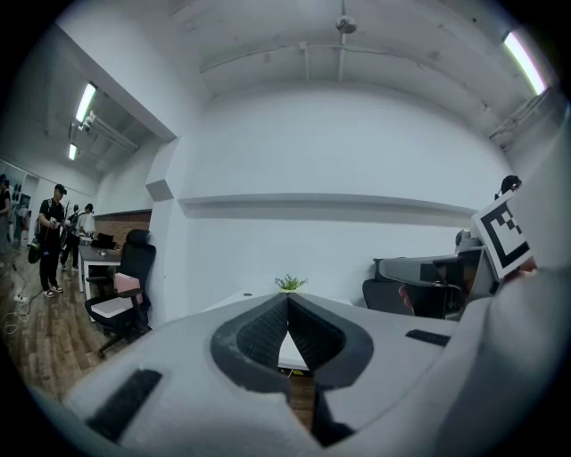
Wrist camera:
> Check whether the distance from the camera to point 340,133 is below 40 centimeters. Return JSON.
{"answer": false}
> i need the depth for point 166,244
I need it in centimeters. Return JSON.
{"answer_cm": 100.7}
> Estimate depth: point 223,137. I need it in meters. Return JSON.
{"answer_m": 1.172}
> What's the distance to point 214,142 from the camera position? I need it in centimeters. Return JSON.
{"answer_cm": 117.9}
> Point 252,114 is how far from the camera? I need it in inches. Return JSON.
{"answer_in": 46.2}
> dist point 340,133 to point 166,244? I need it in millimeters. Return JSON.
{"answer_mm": 1820}
